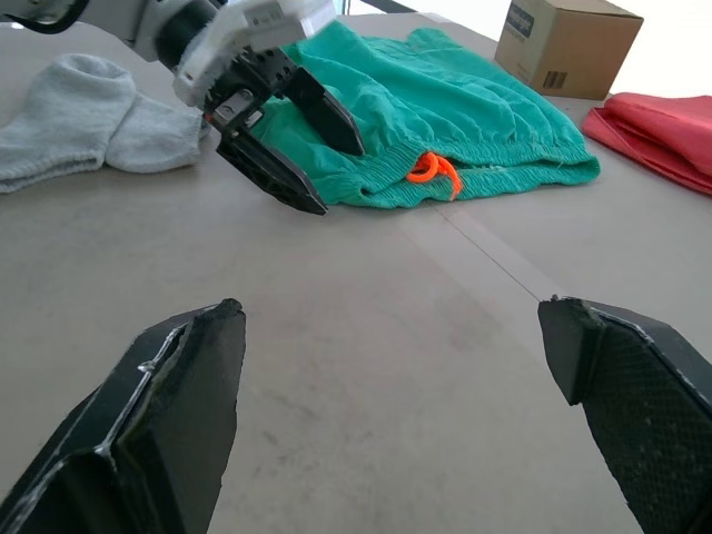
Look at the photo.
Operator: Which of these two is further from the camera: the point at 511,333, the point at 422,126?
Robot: I'd go with the point at 422,126.
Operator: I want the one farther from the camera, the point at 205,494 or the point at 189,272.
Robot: The point at 189,272 is farther.
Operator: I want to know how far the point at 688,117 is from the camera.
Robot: About 0.423m.
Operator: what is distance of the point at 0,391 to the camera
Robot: I'd say 0.174m.
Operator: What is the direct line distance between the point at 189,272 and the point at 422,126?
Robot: Estimated: 0.212m.
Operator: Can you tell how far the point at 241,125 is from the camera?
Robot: Estimated at 0.259m.
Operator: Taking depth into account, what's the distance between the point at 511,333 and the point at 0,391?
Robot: ~0.232m
